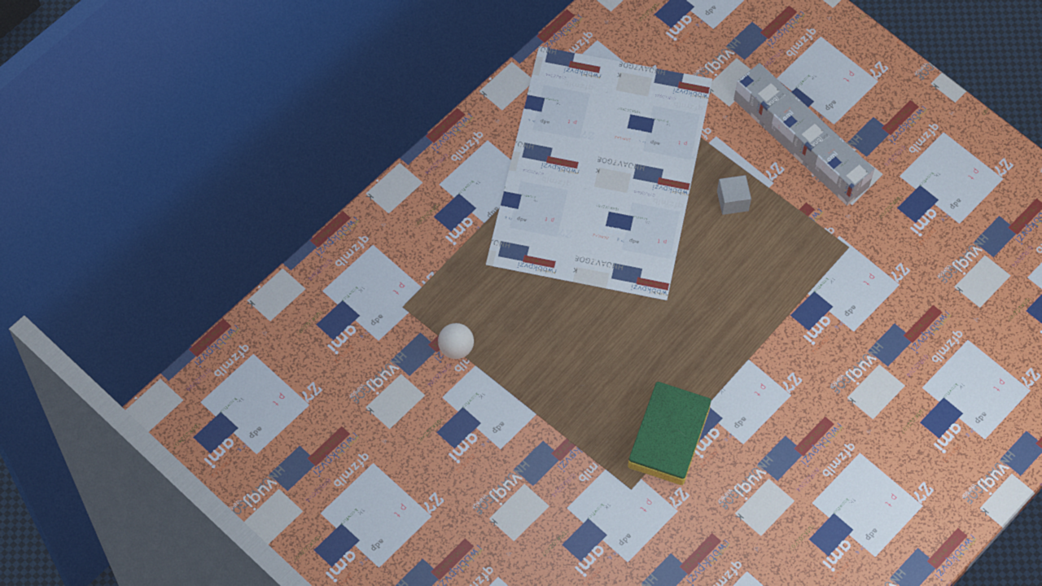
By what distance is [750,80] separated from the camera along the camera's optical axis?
9.231 ft

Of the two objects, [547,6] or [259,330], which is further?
[547,6]

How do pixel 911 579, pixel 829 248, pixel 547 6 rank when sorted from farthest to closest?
pixel 547 6 → pixel 829 248 → pixel 911 579

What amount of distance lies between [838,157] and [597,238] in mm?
291

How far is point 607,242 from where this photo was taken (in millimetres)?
2771

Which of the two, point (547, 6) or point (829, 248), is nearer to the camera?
point (829, 248)

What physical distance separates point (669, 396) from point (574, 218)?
0.256 meters

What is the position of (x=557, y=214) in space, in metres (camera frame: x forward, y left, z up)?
(2.785, -0.042, 0.091)

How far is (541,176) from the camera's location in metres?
2.806

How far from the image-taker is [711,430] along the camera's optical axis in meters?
2.674

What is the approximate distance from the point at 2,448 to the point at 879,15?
168.3cm

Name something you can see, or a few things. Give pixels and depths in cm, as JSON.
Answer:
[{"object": "block", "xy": [733, 194], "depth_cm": 276.4}]

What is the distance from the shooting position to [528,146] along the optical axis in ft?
9.263

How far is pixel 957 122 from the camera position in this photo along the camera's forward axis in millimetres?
2846

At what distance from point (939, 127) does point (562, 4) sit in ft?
2.490

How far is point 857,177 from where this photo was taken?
2.760 m

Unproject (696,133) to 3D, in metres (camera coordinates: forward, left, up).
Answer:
(2.833, -0.206, 0.187)

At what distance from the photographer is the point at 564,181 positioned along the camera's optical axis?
2804 millimetres
